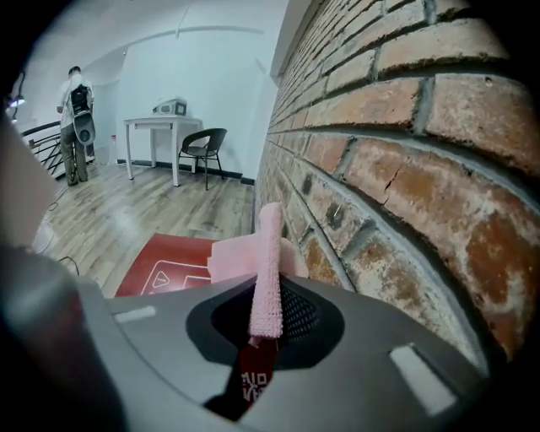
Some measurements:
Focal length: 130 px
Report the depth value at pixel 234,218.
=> The distance from the camera to pixel 234,218 is 108.2 cm.
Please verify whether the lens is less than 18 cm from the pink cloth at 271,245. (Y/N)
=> Y
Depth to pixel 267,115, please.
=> The distance from the camera to pixel 267,115 is 131.9 cm.
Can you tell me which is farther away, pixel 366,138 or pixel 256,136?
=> When pixel 366,138 and pixel 256,136 are compared by camera distance, the farther is pixel 256,136.
